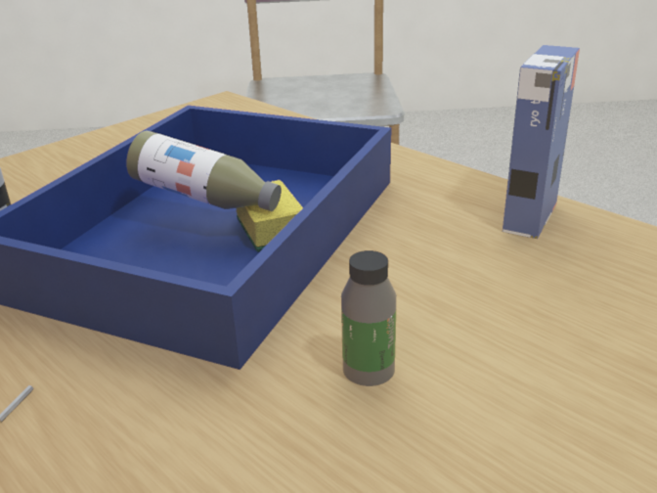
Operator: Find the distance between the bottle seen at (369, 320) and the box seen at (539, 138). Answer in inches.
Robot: 12.0 inches
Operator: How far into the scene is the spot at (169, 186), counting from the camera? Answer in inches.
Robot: 29.7 inches
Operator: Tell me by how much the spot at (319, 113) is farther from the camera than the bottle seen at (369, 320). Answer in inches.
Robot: 52.6 inches
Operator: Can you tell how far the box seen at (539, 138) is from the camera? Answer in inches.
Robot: 27.9 inches
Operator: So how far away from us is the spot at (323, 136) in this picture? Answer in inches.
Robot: 35.2 inches
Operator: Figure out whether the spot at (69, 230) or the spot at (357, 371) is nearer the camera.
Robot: the spot at (357, 371)
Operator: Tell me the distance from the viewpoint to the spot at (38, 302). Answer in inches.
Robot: 25.7 inches
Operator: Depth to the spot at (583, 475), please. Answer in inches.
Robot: 18.8 inches
